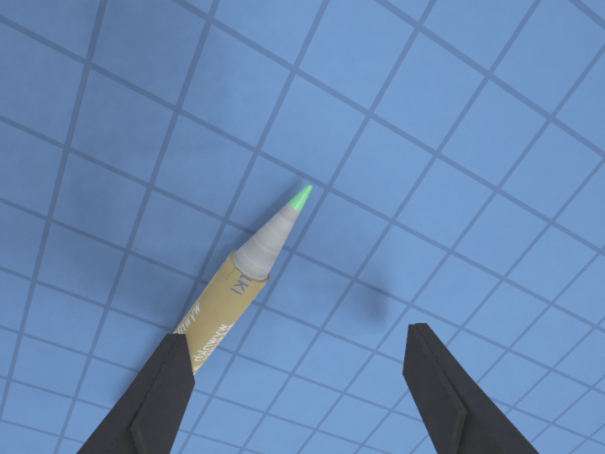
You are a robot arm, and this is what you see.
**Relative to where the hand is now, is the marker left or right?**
left

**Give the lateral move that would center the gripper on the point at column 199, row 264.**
3.5 cm left

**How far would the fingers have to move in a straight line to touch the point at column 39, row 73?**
around 11.3 cm

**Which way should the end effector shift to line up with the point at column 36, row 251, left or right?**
left

